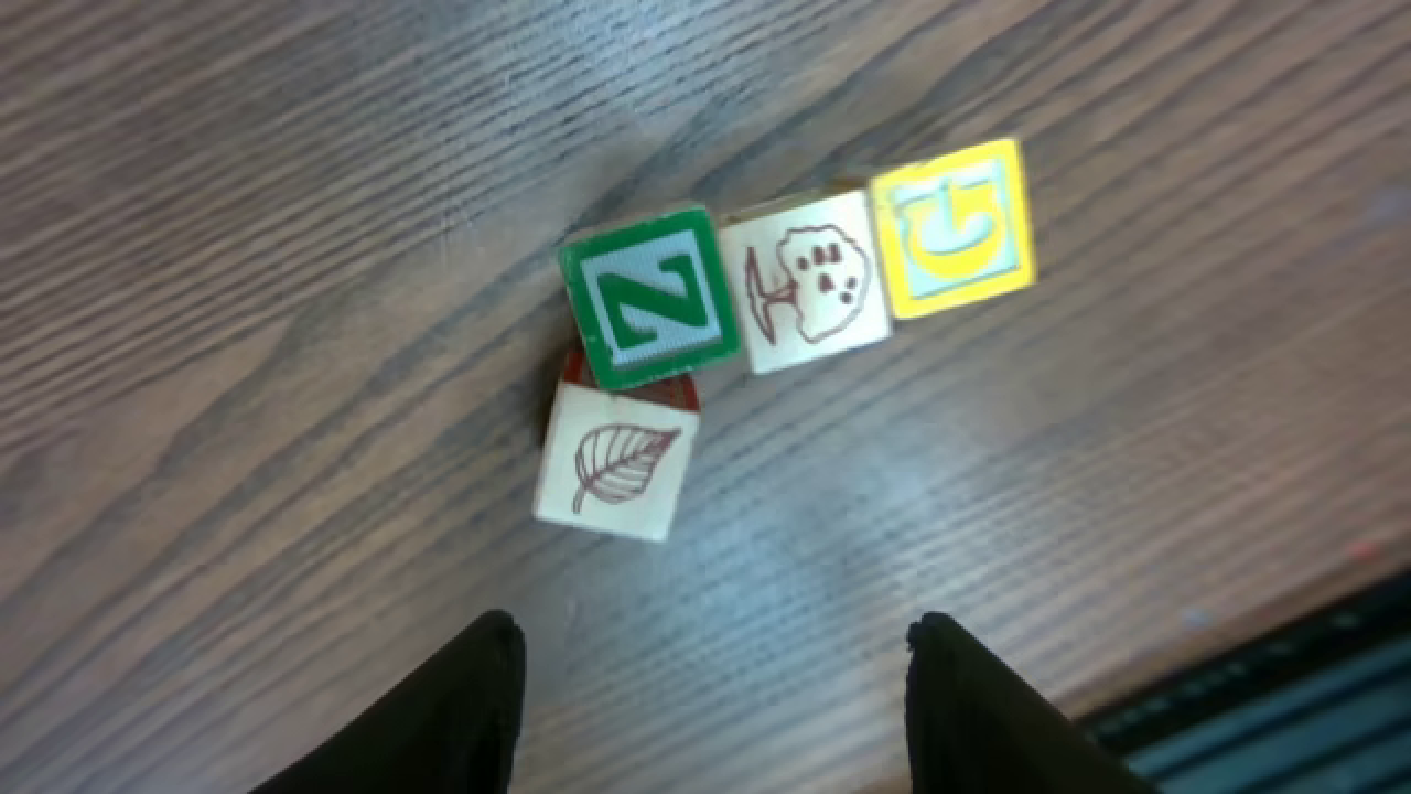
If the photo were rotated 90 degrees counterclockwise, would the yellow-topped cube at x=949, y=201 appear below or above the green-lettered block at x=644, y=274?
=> above
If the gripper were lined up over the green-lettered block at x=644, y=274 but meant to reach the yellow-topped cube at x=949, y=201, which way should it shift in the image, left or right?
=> right
